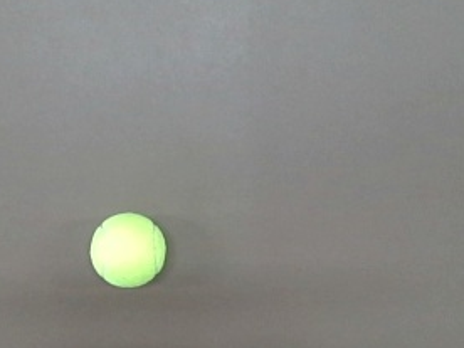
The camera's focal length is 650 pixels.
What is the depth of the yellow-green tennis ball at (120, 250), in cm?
56.2
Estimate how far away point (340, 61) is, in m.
0.582
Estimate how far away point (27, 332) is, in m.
0.623
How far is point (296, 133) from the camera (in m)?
0.591
